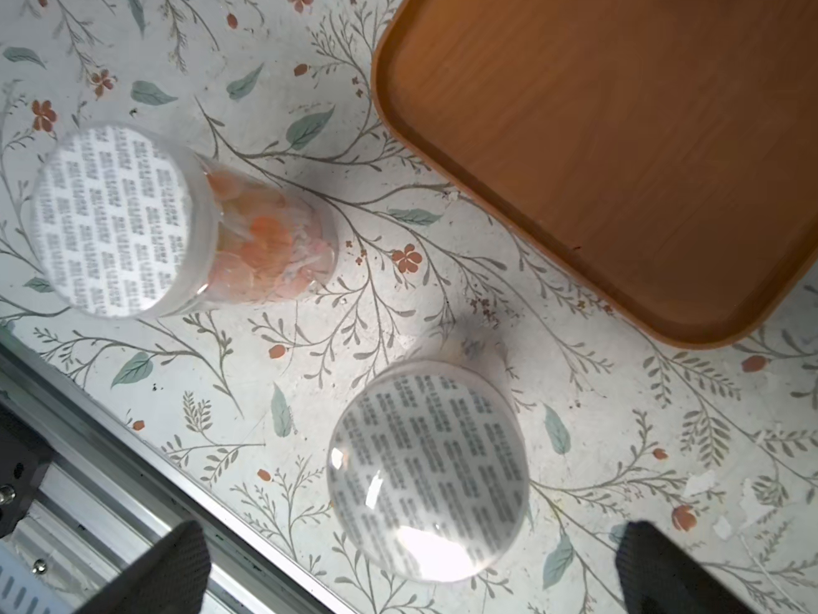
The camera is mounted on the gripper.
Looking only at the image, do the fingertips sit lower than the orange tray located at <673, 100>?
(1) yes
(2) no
(1) yes
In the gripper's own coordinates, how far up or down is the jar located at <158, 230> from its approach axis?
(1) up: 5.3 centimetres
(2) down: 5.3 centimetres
(1) up: 5.3 centimetres
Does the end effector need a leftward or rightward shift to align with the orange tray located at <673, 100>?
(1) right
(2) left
(1) right
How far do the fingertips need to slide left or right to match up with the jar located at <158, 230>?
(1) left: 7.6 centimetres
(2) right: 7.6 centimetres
(1) left: 7.6 centimetres
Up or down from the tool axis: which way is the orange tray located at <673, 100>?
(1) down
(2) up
(2) up
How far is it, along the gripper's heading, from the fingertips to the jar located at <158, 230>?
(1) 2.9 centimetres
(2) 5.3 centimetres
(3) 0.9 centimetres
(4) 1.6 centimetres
(2) 5.3 centimetres
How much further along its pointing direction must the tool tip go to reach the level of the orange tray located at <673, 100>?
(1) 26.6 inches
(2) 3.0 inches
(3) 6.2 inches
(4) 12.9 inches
(3) 6.2 inches
